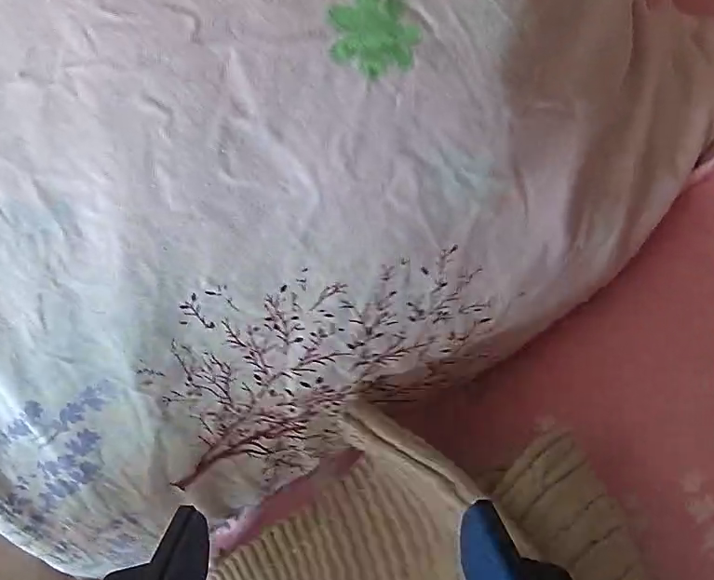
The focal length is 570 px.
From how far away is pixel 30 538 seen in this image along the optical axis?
0.234 meters

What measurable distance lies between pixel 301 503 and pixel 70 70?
0.199 metres

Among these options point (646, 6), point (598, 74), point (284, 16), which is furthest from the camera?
point (646, 6)

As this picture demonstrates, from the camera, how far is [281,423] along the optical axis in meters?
0.200

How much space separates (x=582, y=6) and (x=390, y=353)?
0.128 metres

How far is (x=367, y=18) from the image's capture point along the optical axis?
0.134 metres

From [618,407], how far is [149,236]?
0.159m

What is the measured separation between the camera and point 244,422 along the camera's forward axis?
0.200 meters

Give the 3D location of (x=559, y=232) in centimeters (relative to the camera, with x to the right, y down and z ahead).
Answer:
(6.1, -1.9, 16.7)

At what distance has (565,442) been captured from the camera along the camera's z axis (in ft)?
0.522

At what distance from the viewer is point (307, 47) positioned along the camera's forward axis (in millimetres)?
136

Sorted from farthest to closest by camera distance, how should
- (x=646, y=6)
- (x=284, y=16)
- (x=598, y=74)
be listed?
1. (x=646, y=6)
2. (x=598, y=74)
3. (x=284, y=16)

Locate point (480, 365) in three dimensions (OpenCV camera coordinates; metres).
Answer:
(0.045, 0.026, 0.202)

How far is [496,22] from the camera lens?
13.9cm

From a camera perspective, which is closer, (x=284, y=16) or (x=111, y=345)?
(x=284, y=16)

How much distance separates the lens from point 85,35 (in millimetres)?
131

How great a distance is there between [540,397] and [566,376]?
0.50 inches

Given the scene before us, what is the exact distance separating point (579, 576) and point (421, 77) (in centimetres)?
13.8

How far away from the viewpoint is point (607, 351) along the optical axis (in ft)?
0.628

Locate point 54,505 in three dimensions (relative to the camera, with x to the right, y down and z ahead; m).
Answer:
(-0.139, 0.095, 0.222)

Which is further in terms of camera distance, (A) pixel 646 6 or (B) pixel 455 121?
(A) pixel 646 6

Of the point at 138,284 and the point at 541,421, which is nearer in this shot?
the point at 138,284

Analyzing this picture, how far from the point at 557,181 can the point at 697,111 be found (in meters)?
0.086
